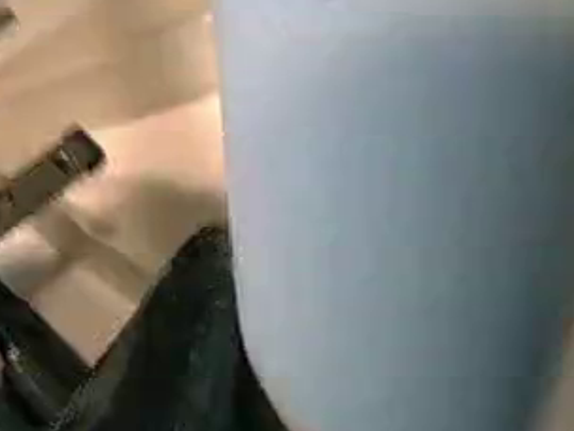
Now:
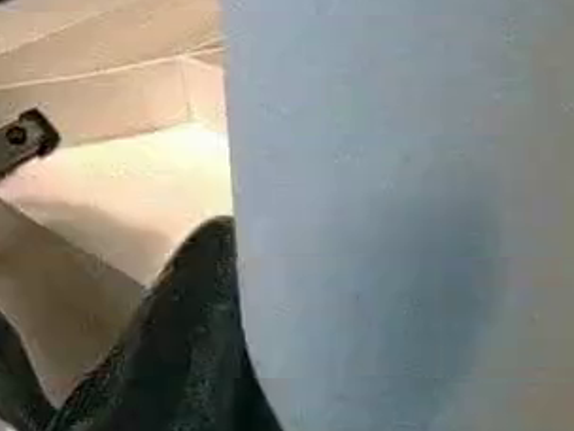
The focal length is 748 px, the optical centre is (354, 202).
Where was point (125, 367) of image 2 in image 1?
on the gripper
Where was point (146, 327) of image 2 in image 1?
on the gripper
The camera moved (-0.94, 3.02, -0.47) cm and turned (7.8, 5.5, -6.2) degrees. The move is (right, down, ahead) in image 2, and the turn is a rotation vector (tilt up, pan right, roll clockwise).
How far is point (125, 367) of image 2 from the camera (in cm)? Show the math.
Match in image 1: it moves with the camera, so can't triangulate
Estimated depth ≈ 6.6 cm
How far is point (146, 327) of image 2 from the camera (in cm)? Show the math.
Match in image 1: it moves with the camera, so can't triangulate
Estimated depth ≈ 7.1 cm
